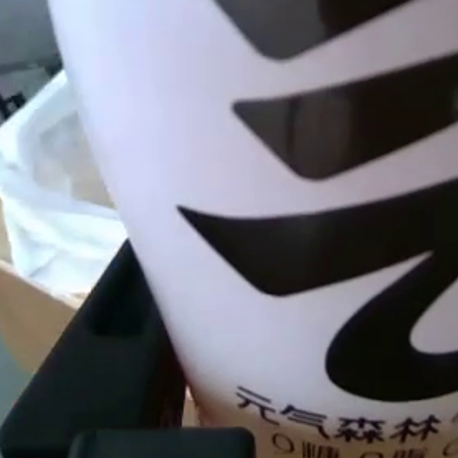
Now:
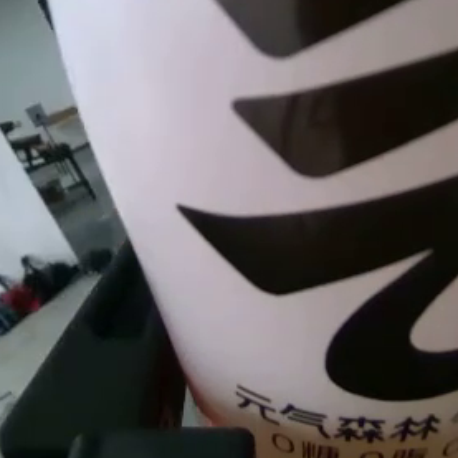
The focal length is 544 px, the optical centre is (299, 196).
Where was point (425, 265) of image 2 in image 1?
on the gripper
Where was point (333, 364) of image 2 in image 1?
on the gripper
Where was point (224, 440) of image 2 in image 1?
on the gripper
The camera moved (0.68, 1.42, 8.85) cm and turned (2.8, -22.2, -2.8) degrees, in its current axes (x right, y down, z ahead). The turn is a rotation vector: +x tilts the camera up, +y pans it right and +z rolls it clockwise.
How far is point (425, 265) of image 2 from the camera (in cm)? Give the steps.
In image 1: it moves with the camera, so can't triangulate
Estimated depth ≈ 5.5 cm
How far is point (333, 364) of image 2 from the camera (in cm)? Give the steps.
In image 1: it moves with the camera, so can't triangulate
Estimated depth ≈ 6.5 cm
